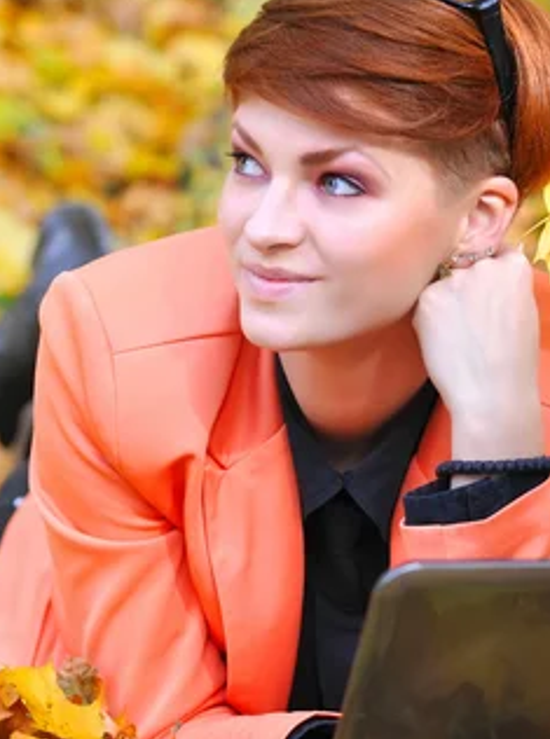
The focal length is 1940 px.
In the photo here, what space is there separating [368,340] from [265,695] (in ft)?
1.60

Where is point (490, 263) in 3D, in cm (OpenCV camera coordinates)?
(26, -13, 238)

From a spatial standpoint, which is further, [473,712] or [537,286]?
[537,286]

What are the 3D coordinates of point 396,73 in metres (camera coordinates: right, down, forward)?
(0.14, -0.33, 2.21)

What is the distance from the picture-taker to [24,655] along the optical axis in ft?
9.27

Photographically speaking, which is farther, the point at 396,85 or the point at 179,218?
the point at 179,218

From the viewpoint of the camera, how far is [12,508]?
3.29m

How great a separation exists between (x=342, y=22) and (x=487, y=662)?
77cm

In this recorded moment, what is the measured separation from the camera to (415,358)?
98.7 inches

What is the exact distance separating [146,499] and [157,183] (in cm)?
297

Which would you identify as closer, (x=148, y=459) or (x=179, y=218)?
(x=148, y=459)

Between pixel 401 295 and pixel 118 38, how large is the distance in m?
3.77

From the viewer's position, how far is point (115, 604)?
2525 mm

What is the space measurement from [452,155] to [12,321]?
1.65 metres

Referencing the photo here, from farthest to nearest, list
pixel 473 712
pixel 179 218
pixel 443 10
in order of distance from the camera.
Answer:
pixel 179 218 → pixel 443 10 → pixel 473 712

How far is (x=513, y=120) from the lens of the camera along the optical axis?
2.36 metres

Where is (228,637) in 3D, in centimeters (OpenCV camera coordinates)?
(-6, 34, 246)

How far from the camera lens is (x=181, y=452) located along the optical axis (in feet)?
7.89

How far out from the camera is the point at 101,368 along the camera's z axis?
2.42 m

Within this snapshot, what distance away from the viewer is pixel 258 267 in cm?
228

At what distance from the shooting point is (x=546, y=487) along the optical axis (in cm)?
230

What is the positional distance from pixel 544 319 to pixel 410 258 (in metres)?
0.28

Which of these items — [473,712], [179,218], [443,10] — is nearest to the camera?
[473,712]
